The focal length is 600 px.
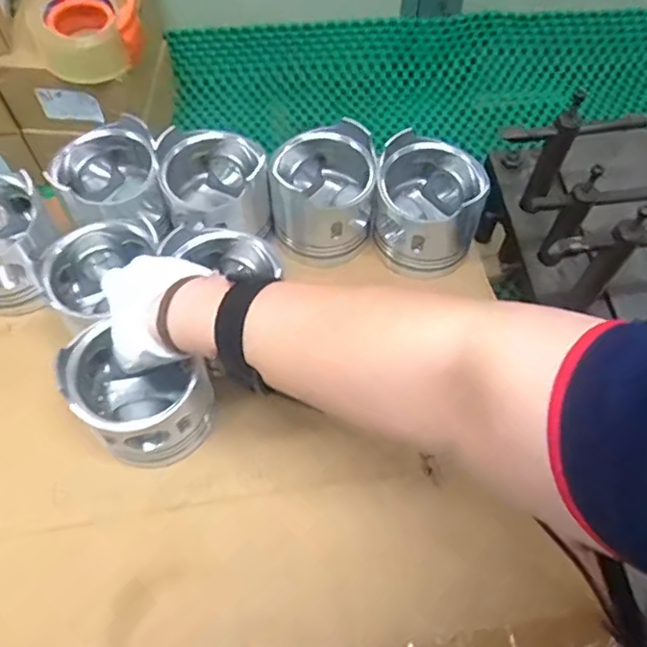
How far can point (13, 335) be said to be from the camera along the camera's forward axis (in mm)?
601

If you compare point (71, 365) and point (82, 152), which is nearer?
point (71, 365)

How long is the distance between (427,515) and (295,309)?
0.245m

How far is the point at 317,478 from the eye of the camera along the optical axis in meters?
0.511

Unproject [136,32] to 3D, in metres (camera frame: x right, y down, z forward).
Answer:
(-0.212, -0.332, 0.676)

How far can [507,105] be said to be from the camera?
1.019 meters

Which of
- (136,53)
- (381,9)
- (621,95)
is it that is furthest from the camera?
(621,95)

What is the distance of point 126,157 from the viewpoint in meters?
0.652

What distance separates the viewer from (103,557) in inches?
19.31

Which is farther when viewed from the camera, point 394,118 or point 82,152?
point 394,118

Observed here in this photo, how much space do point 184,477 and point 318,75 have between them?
731 mm

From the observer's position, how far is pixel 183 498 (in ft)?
1.672

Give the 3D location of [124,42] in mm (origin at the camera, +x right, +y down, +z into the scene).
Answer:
(-224, -316, 669)

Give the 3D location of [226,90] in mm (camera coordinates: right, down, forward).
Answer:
(-161, -387, 989)

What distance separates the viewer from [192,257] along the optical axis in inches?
22.02

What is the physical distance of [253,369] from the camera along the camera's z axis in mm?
373

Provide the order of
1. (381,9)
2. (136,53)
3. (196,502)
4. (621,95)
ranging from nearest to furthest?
1. (196,502)
2. (136,53)
3. (381,9)
4. (621,95)

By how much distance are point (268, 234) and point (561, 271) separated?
30.2cm

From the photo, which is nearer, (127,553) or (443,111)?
(127,553)

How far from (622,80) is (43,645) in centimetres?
122.1

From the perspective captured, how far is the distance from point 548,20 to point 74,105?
80.6 cm

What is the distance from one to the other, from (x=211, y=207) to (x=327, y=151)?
0.149m

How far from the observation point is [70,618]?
1.548 feet
